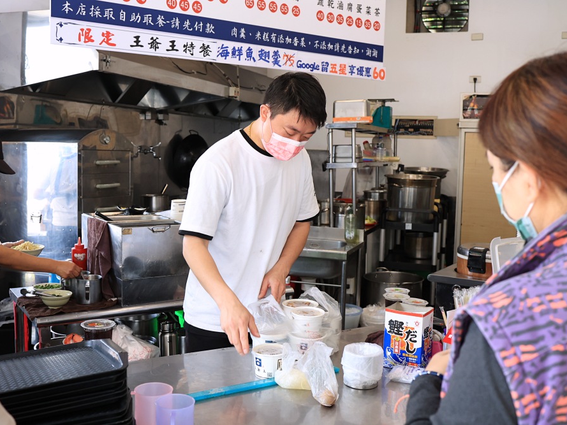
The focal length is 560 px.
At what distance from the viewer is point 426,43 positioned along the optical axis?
7477mm

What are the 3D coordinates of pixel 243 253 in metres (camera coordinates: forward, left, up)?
(2.19, 0.15, -0.16)

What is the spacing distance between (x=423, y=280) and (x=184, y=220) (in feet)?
12.8

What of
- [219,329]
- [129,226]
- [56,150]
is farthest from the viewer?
[56,150]

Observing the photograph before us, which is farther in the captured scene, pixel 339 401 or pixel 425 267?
pixel 425 267

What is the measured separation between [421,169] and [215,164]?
5437 millimetres

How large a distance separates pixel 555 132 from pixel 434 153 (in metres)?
7.06

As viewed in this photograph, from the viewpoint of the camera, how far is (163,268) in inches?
123

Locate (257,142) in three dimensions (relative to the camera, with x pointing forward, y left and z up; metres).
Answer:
(2.24, 0.10, 0.28)

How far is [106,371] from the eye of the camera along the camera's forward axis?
1186mm

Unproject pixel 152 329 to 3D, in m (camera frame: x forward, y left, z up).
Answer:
(3.40, 0.79, -0.71)

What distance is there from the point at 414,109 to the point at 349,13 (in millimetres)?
4480

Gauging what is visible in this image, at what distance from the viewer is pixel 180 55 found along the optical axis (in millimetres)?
2702

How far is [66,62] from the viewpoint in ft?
15.0

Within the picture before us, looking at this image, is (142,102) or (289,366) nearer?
(289,366)

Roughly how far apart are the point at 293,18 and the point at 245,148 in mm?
1196

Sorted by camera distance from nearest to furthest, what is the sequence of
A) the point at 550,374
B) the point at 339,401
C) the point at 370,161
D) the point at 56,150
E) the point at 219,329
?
1. the point at 550,374
2. the point at 339,401
3. the point at 219,329
4. the point at 56,150
5. the point at 370,161

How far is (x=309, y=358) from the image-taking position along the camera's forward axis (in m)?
1.61

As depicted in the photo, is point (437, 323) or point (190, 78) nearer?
point (437, 323)

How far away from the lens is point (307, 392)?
1571mm

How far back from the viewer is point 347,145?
4.94 meters

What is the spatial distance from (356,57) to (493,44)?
4.54 metres

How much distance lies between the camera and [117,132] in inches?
198
